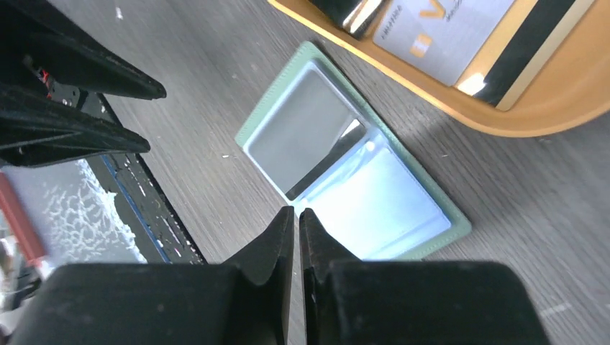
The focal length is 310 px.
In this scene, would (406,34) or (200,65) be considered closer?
(406,34)

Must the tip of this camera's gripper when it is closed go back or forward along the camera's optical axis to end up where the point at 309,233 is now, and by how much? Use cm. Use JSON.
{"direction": "back", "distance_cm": 4.4}

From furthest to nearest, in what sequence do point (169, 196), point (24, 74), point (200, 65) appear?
point (169, 196) → point (200, 65) → point (24, 74)

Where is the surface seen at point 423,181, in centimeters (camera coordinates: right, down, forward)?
(7.6, 0.3, 19.3)

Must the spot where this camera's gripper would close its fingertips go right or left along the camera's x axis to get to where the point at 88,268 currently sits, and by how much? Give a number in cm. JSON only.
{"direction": "left", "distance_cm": 2.0}

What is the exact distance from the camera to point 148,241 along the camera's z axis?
0.393m

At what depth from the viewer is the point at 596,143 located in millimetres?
146

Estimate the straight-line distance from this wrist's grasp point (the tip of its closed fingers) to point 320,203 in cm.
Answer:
8.1

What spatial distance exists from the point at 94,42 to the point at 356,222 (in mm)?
199

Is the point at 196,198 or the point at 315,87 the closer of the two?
the point at 315,87

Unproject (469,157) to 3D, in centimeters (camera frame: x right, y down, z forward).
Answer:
(9.6, -1.1, 17.7)

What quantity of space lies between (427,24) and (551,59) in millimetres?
59

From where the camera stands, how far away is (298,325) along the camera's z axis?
0.292 m

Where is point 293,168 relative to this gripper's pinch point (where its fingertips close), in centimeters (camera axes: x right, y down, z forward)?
(-0.3, -2.4, 8.1)

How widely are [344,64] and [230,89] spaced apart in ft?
0.342

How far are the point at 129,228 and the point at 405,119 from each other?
0.383m

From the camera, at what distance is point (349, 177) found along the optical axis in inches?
8.24

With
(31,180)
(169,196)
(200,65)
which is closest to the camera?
(200,65)

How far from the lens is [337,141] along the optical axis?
208 millimetres

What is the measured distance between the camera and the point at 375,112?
19.9 centimetres

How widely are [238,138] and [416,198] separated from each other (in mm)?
155

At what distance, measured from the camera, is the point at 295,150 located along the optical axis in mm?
227

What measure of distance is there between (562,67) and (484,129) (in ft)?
0.175

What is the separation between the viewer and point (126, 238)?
42.5cm

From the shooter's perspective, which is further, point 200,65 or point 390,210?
point 200,65

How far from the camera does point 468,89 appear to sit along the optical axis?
16.1 centimetres

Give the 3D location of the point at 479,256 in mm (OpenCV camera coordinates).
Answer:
(108, 48, 187)
